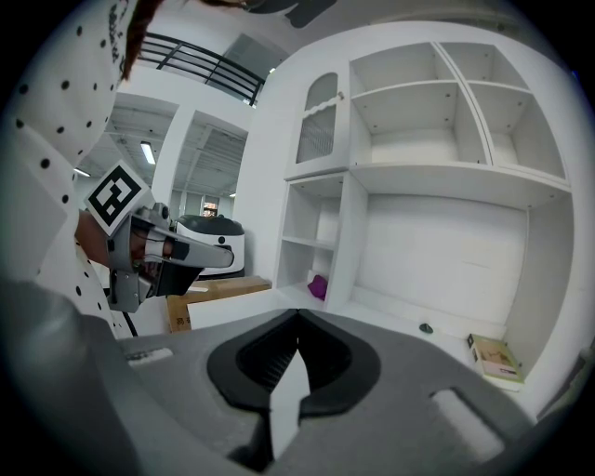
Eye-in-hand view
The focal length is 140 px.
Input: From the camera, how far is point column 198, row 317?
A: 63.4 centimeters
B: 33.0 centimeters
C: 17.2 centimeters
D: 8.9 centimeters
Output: B
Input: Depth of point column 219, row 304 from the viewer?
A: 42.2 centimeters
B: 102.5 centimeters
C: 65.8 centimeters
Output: A
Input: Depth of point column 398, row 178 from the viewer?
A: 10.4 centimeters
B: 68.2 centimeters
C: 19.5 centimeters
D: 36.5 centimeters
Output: D
